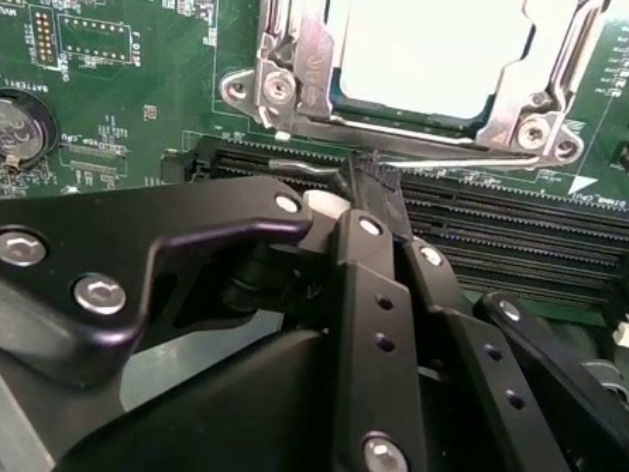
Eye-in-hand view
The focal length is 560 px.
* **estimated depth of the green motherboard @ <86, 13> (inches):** 5.8
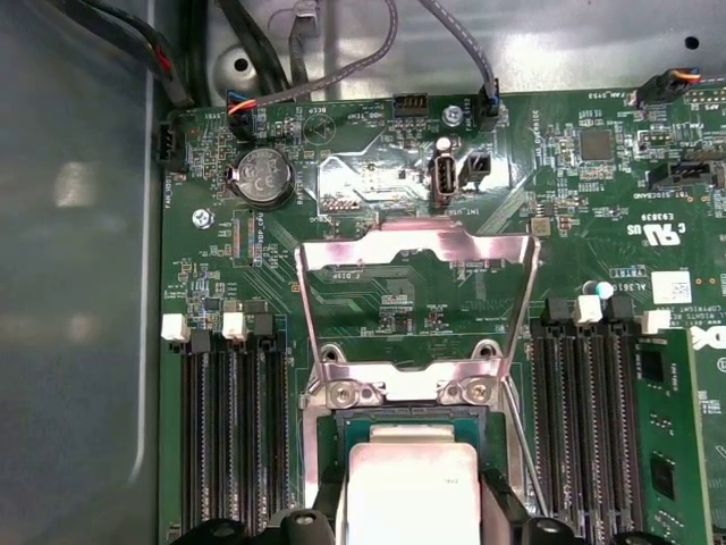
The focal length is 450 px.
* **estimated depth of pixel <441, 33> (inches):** 7.2
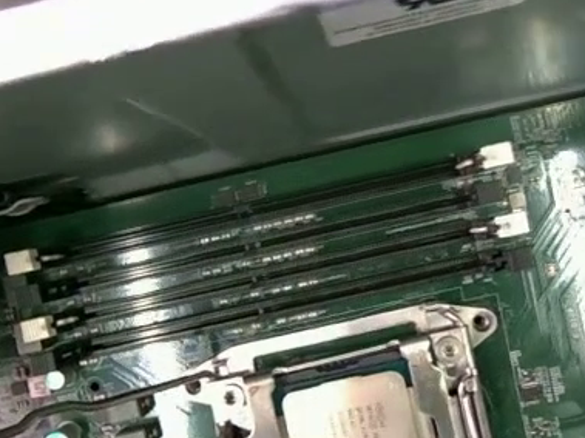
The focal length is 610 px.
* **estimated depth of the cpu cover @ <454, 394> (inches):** 7.2
